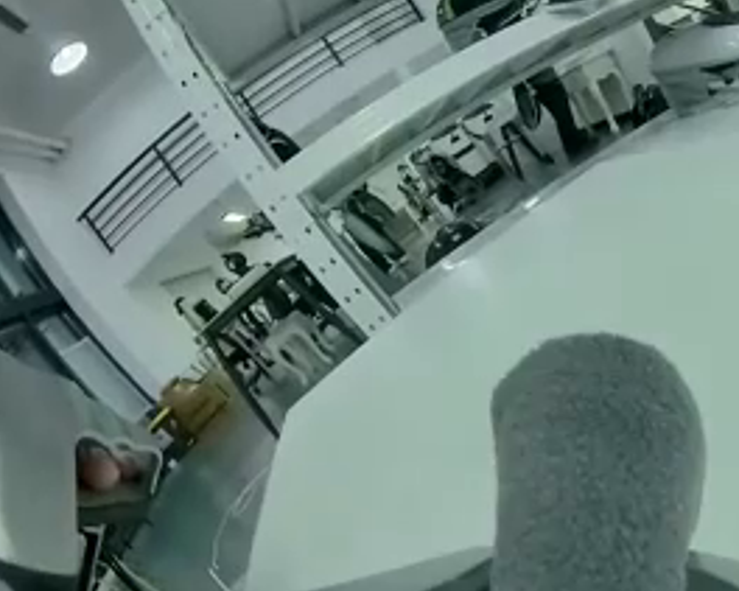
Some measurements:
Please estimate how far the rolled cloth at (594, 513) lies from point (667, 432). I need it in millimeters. 21 millimeters
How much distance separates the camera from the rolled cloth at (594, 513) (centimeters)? 5.7 centimeters
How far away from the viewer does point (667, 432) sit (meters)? 0.061 meters
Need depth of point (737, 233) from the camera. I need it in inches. 7.5 inches
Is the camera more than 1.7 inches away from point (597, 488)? yes
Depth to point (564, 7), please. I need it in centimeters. 64.8 centimeters
